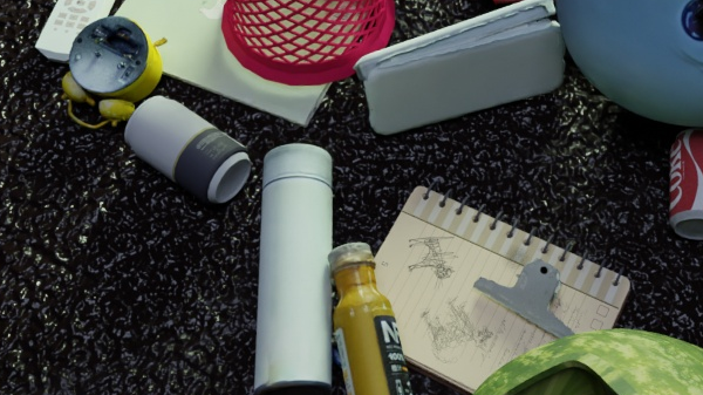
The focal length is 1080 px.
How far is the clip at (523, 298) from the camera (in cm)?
94.8
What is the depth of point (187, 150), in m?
1.00
